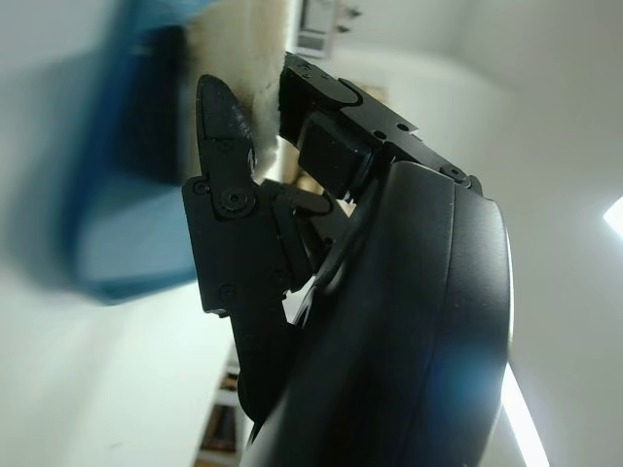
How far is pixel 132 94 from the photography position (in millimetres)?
126

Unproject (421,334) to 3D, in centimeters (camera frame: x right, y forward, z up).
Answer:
(2.1, 5.2, -1.9)

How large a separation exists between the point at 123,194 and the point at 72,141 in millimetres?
36

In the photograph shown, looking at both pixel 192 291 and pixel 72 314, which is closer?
pixel 72 314

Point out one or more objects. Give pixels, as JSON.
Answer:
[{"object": "bread", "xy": [242, 49]}]

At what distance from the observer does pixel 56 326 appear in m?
0.118

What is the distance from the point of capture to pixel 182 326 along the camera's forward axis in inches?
10.15

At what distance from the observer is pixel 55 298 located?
0.114 metres

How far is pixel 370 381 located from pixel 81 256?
0.419 ft

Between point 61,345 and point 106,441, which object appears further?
point 106,441

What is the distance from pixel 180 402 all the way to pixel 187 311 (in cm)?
10.9

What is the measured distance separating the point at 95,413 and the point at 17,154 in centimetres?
14.3

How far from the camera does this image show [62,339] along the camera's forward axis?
0.122 m

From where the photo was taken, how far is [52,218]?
104 millimetres

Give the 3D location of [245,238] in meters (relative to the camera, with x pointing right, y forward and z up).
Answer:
(-0.015, 0.078, -0.003)

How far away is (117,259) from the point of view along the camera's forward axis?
0.478 feet

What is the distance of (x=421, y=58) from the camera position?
3.319 m
